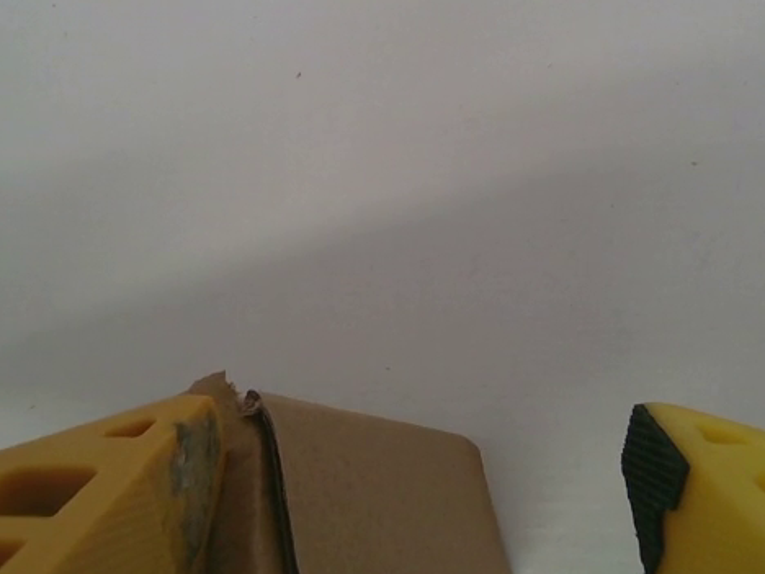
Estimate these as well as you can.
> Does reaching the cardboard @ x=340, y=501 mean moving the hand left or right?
left
